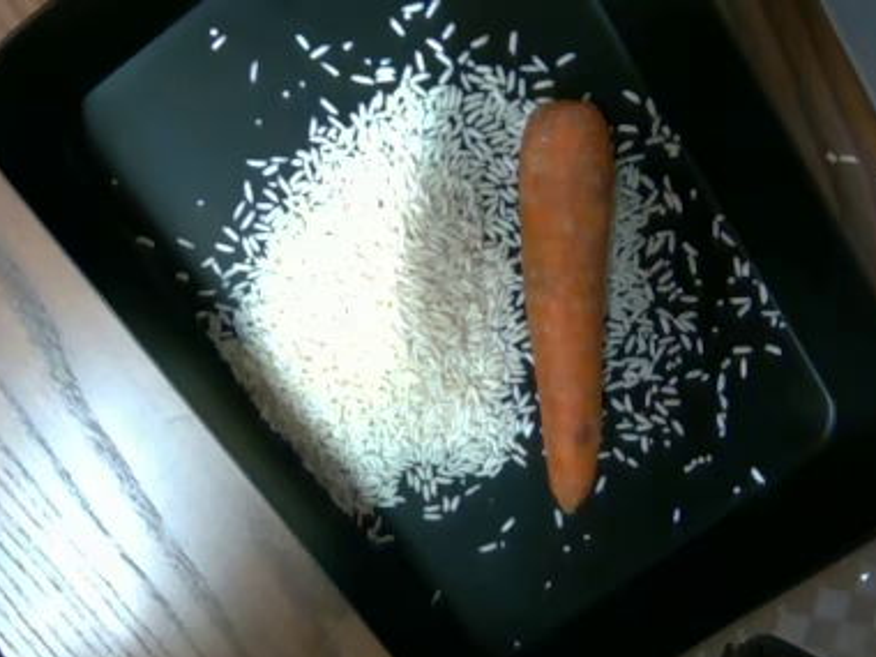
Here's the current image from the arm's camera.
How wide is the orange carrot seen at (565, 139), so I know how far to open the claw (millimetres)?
24 millimetres
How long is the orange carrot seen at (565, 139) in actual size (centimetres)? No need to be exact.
13 centimetres
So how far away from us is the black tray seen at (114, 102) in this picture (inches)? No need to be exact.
9 inches
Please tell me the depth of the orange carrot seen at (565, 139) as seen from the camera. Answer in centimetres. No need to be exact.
22 centimetres
